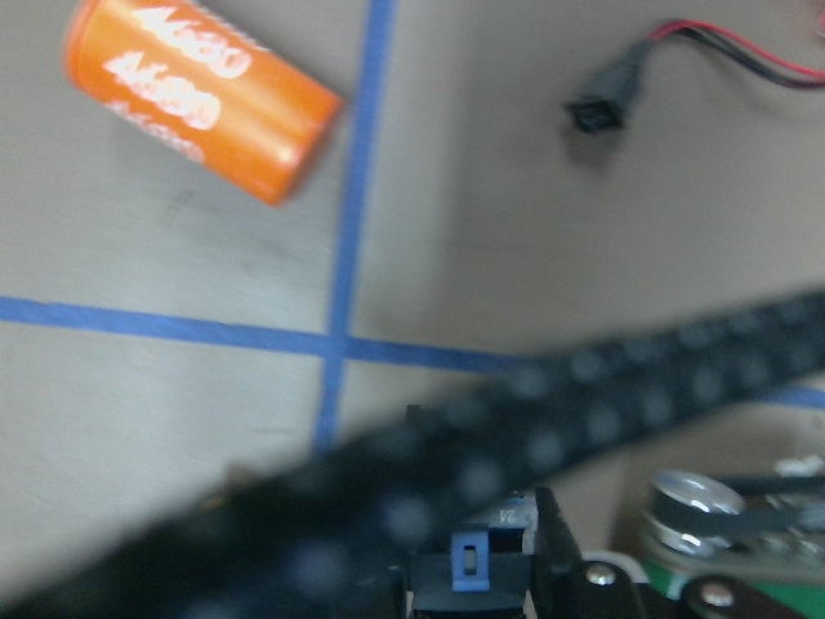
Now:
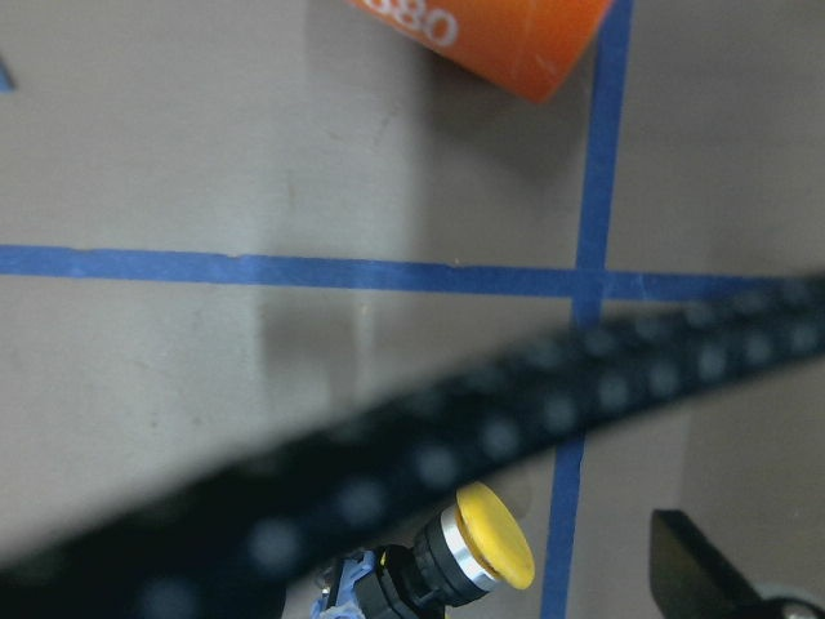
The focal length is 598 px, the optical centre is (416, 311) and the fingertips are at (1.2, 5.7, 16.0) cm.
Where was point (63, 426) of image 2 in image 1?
out of view
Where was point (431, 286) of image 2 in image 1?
[206, 339]
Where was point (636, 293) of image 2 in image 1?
[375, 356]
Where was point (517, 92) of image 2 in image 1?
[260, 199]
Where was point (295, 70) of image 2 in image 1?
[99, 162]
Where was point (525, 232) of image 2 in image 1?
[285, 302]
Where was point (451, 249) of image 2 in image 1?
[223, 311]
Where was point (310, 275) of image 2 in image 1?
[106, 322]
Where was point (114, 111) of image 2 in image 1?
out of view
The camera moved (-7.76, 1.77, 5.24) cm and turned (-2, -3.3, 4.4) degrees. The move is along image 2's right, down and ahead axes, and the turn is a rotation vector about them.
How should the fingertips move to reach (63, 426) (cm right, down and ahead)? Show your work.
Same point in image 1: out of view, so can't triangulate
Depth: about 21.0 cm
Right of the camera = (x - centre x) * depth / focal length = (63 - 416) * 21.0 / 598 = -12.4 cm
Down from the camera = (y - centre y) * depth / focal length = (426 - 311) * 21.0 / 598 = 4.0 cm
Offset = (right, down, depth) - fingertips = (-12.4, 4.0, 21.0) - (1.2, 5.7, 16.0) = (-13.6, -1.7, 5.0) cm
Between the fingers? no
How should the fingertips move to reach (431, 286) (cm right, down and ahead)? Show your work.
Same point in image 1: (206, 339)
Lens distortion: small
With the camera's turn undone = (206, 339) rotated by (2, 3.3, -4.4) degrees = (246, 332)
Shift in x = 246 - 431 = -185 px
Pixels from centre = 246 - 416 = -170 px
Depth = (focal length * move right - pixels from centre * move ahead) / shift = (598 * (-7.76) - (-170) * 5.24) / (-185) = (-4640.48 - (-890.8)) / (-185) = -3749.68 / (-185) = 20.3 cm
Right of the camera = (x - centre x) * depth / focal length = (431 - 416) * 20.3 / 598 = 0.5 cm
Down from the camera = (y - centre y) * depth / focal length = (286 - 311) * 20.3 / 598 = -0.8 cm
Offset = (right, down, depth) - fingertips = (0.5, -0.8, 20.3) - (1.2, 5.7, 16.0) = (-0.7, -6.5, 4.3) cm
Between the fingers? no
